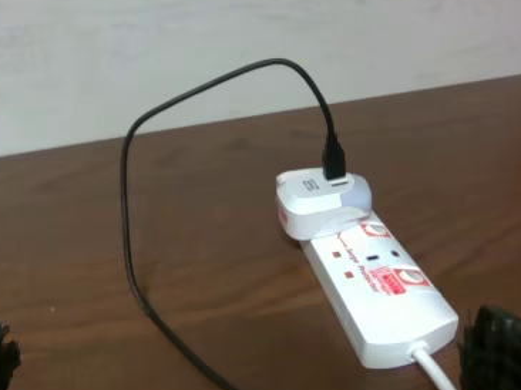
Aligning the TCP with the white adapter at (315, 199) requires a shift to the right.
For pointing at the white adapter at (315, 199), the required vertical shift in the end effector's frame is down.
